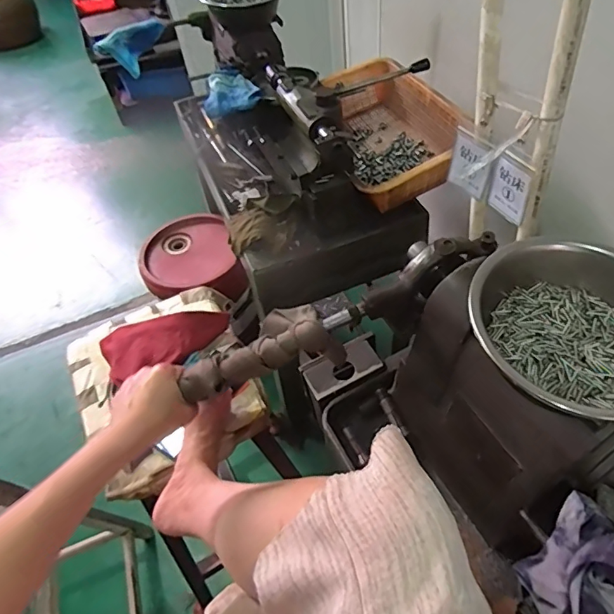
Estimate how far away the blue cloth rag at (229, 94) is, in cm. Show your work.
Opposite edges: (207, 94), (262, 94)
Actual size ≈ 10.6 cm
Apparent size = 262 - 207 = 55 px
Focal length ≈ 490 px
Depth = focal length * actual size / apparent size = 490 * 10.6 / 55 = 94.4 cm
